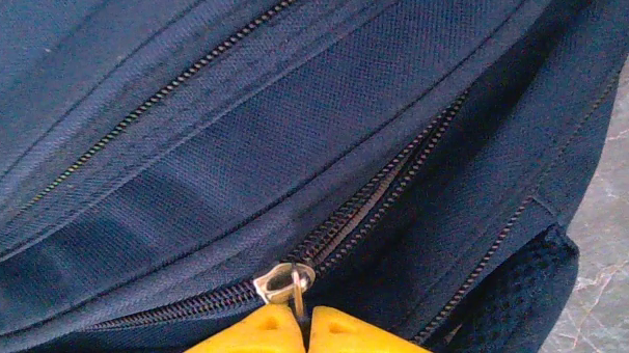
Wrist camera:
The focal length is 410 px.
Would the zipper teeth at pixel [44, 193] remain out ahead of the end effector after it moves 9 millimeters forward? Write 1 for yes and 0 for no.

1

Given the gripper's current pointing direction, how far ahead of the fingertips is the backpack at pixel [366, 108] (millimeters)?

The axial distance from the jaws to the backpack is 25 millimeters.

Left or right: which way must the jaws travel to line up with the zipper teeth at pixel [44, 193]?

Aligning the TCP with the zipper teeth at pixel [44, 193] requires a shift to the left.

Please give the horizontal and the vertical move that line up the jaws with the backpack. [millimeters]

The gripper is lined up with the backpack once it moves 13 millimeters right and 45 millimeters up.

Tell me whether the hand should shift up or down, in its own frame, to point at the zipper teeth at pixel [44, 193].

To aim directly at the zipper teeth at pixel [44, 193], the end effector must shift, in its own frame, up.

